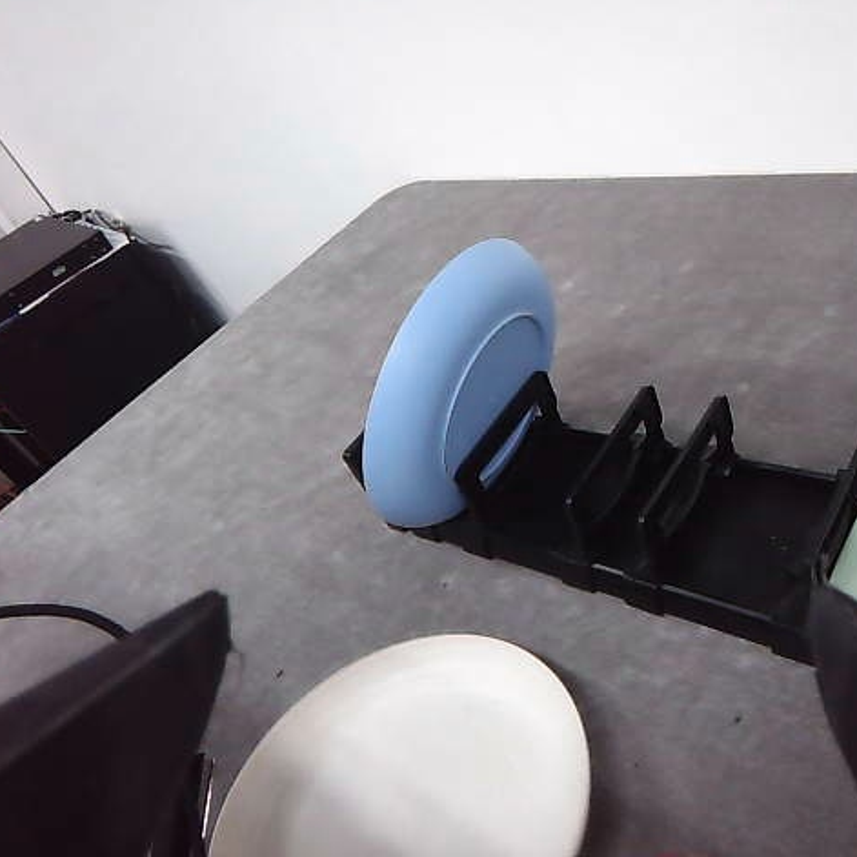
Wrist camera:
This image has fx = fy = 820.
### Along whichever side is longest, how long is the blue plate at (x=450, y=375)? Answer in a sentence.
I'd put the blue plate at (x=450, y=375) at 18.5 cm.

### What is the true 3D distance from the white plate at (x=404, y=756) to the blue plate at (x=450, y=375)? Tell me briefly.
roughly 21.7 cm

